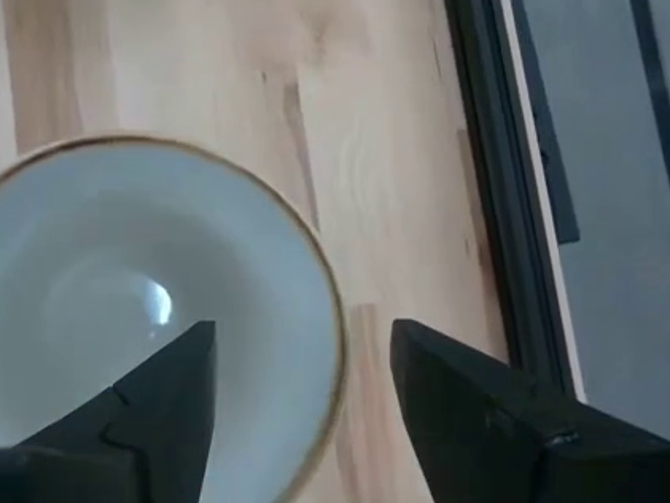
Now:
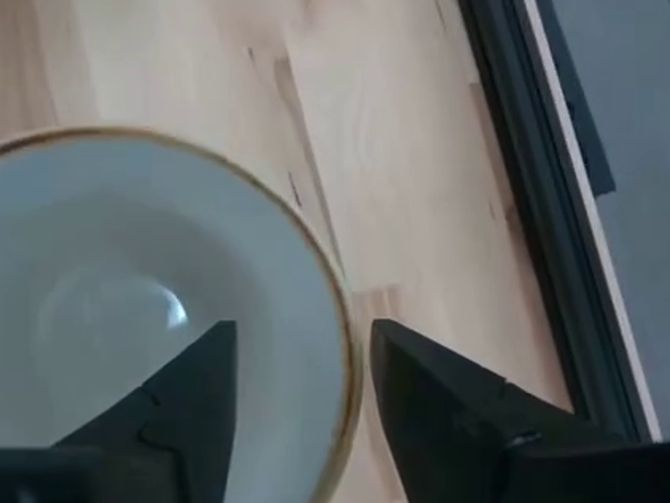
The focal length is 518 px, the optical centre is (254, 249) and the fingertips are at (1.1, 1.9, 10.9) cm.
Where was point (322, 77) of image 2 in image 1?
[327, 109]
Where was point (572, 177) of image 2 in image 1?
[540, 222]
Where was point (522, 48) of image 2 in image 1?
[506, 98]
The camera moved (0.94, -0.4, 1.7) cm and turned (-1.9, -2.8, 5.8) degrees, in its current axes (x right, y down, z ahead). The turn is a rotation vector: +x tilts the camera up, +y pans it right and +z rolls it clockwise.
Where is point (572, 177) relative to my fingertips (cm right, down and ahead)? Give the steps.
Same point in image 1: (540, 222)
Lens distortion: small
Corrected for the turn = (540, 222) rotated by (1.9, 2.8, -5.8) degrees = (570, 173)
Shift in y = 173 - 177 = -4 px, too small to triangulate
Depth by eye ≈ 23.9 cm
Right of the camera = (x - centre x) × depth / focal length = (572 - 254) × 23.9 / 518 = 14.7 cm
Down from the camera = (y - centre y) × depth / focal length = (177 - 249) × 23.9 / 518 = -3.3 cm
Offset = (right, down, depth) - fingertips = (14.7, -3.3, 23.9) - (1.1, 1.9, 10.9) = (13.6, -5.2, 13.0) cm
Between the fingers? no
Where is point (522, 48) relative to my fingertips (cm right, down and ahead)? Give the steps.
Same point in image 1: (506, 98)
Lens distortion: small
Corrected for the turn = (506, 98) rotated by (1.9, 2.8, -5.8) degrees = (523, 48)
Shift in x = 523 - 522 = 1 px, too small to triangulate
Depth by eye ≈ 24.8 cm
Right of the camera ≈ 13.0 cm
Down from the camera ≈ -9.8 cm
Offset = (right, down, depth) - fingertips = (13.0, -9.8, 24.8) - (1.1, 1.9, 10.9) = (11.9, -11.7, 13.9) cm
Between the fingers? no
